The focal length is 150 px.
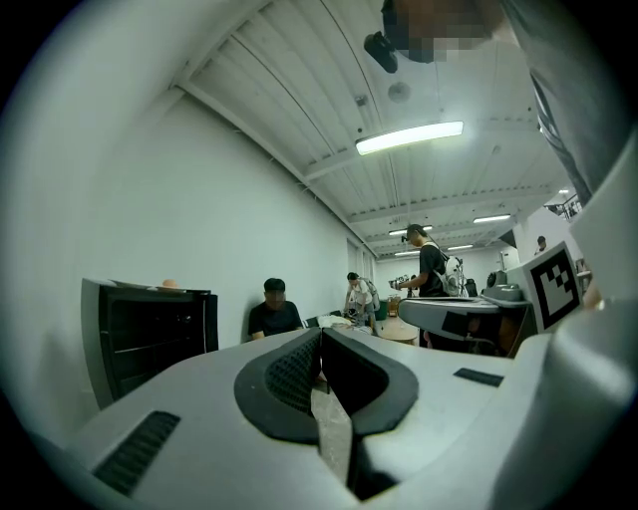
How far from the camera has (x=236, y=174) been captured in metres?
1.314

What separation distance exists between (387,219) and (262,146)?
10.088ft

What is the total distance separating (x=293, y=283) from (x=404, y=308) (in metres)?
1.791

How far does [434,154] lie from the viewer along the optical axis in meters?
1.643

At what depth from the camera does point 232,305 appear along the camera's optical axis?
3.772ft

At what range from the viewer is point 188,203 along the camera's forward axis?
923mm

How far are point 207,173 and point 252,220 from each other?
0.620 m

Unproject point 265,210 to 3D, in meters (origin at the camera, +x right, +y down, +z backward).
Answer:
(-0.630, -0.475, -1.608)

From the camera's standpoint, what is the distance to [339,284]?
291.2 centimetres

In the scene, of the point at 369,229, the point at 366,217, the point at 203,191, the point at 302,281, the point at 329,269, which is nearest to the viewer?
the point at 203,191

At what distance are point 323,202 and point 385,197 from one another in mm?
1233

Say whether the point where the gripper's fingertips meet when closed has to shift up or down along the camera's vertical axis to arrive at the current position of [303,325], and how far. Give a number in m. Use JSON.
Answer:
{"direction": "down", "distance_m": 0.858}

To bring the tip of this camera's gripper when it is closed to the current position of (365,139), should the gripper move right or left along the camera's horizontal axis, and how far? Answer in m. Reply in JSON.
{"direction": "right", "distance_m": 0.439}

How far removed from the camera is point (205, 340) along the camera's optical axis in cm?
45.2

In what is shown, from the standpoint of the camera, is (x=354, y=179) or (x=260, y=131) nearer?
(x=260, y=131)

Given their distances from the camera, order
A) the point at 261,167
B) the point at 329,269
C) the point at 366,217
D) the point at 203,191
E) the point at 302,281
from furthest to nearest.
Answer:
the point at 366,217
the point at 329,269
the point at 302,281
the point at 261,167
the point at 203,191

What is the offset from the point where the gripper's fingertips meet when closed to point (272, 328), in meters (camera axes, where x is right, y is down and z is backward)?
(-0.433, 0.609, -1.085)

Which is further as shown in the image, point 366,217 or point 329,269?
point 366,217

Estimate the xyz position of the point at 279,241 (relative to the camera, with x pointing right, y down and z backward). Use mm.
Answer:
(-497, -131, -1746)

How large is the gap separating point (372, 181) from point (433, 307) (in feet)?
8.833

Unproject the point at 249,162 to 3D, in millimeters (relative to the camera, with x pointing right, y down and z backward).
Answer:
(-811, -1018, -1457)

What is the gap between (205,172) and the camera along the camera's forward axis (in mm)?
1038

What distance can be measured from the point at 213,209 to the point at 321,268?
1.746 metres

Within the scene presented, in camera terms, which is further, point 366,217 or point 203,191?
point 366,217

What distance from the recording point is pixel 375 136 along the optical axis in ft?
4.055

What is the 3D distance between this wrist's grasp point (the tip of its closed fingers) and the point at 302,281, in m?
1.937

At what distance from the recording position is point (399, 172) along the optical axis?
2.098m
